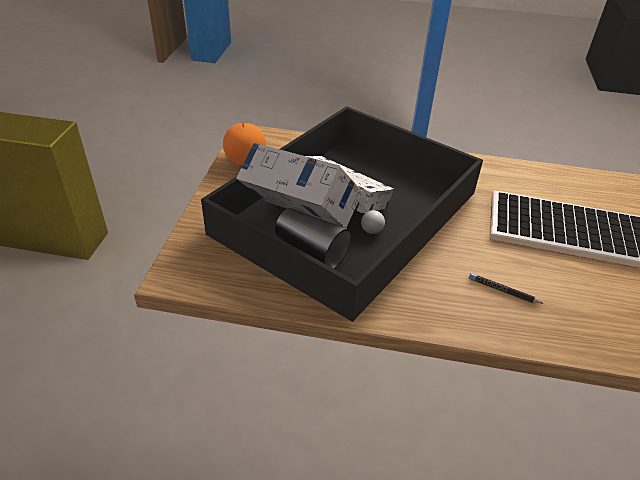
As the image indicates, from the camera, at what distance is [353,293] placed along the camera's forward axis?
767mm

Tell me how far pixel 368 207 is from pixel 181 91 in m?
2.33

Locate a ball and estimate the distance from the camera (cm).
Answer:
(373, 222), 91.8 cm

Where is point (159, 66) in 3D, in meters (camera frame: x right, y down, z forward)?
(-0.918, -0.992, 3.190)

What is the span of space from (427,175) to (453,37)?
292.2cm

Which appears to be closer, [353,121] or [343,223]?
[343,223]

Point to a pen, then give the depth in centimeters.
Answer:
(504, 288), 85.2 centimeters

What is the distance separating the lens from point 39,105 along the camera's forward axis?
2.81 m

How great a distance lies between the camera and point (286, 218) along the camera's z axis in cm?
87.5

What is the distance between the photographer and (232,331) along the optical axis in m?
1.78

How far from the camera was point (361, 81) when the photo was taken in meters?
3.14

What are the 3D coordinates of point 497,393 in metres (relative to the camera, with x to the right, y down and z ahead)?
(0.524, 0.453, 1.646)

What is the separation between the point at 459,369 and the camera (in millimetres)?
1705

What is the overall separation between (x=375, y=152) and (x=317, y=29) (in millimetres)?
2823

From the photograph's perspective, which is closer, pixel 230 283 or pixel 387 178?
pixel 230 283

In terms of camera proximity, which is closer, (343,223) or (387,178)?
(343,223)

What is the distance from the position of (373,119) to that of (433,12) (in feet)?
3.49

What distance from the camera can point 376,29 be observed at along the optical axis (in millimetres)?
3716

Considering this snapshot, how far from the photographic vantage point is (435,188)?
1049 millimetres
